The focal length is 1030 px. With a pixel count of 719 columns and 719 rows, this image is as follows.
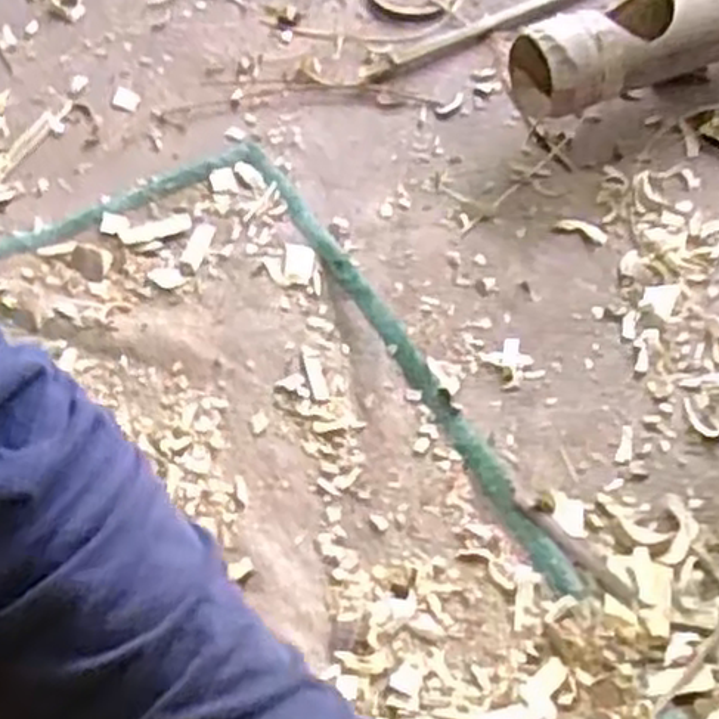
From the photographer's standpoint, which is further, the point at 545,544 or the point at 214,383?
the point at 214,383

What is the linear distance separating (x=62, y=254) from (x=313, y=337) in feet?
0.59

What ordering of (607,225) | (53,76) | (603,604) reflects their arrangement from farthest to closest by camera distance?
(53,76), (607,225), (603,604)

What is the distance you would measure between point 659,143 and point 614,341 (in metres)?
0.17

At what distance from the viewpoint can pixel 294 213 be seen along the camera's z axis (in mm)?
690

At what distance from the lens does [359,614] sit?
55.0cm

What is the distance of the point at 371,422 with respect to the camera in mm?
607

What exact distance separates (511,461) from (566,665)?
116mm

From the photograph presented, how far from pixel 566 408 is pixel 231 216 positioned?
25.3 centimetres

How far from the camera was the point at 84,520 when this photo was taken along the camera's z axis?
30.7cm

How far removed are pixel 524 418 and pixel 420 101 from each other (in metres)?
0.27

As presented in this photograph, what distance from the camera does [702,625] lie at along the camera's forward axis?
0.54 metres

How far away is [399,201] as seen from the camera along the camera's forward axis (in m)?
0.70

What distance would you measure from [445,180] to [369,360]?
0.16m

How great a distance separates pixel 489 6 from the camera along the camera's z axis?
798mm

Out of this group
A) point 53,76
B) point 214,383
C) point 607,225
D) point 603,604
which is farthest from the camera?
point 53,76

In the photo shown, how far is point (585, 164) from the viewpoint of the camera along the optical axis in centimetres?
71.6

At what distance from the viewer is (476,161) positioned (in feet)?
2.36

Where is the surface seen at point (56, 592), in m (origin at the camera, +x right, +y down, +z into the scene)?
(-0.088, 0.067, 0.301)

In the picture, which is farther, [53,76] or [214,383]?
[53,76]

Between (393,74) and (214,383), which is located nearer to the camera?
(214,383)

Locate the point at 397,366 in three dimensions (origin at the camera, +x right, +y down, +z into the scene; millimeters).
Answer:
(23, 4, 623)

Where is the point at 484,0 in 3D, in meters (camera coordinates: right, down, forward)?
(0.100, -0.286, 0.801)
